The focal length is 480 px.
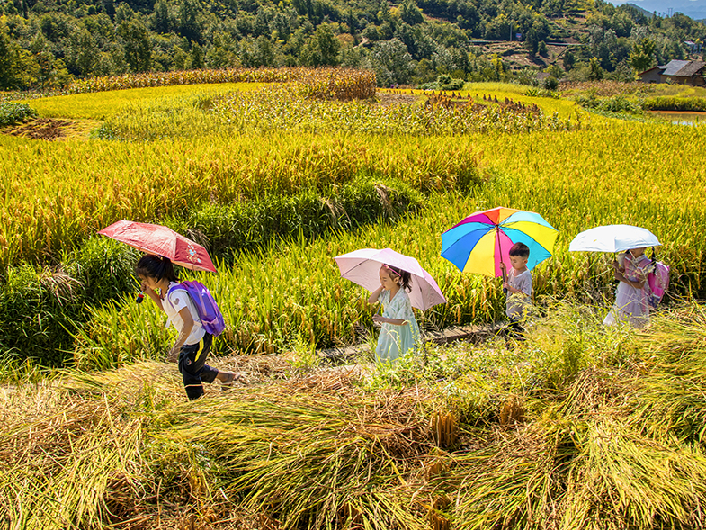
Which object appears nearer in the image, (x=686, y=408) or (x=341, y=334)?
(x=686, y=408)

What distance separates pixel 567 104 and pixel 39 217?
91.7 ft

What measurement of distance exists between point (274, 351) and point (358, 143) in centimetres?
674

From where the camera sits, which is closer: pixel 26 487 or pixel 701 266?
pixel 26 487

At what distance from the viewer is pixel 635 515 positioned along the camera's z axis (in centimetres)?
231

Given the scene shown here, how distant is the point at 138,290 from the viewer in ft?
20.0

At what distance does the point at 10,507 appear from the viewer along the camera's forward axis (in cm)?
247

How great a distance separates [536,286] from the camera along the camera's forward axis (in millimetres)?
5601

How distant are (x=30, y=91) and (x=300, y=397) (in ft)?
161

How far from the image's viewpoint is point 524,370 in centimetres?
346

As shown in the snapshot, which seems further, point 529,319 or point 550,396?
point 529,319

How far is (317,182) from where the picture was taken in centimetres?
853

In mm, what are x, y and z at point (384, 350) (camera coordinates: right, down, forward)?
(257, 700, 3960)

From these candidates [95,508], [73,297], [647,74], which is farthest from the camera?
[647,74]

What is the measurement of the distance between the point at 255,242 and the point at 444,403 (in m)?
5.08

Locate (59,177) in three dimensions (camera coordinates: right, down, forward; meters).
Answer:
(-4.74, -1.41, 7.76)

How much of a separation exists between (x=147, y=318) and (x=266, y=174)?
397 centimetres

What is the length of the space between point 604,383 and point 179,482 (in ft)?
8.88

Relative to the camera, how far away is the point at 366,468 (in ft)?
9.15

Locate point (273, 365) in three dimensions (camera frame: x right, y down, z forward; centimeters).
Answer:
(-66, 84, 401)

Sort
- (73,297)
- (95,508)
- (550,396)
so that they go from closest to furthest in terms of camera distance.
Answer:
(95,508)
(550,396)
(73,297)

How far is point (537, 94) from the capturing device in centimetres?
3226

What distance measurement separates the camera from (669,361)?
3.34m
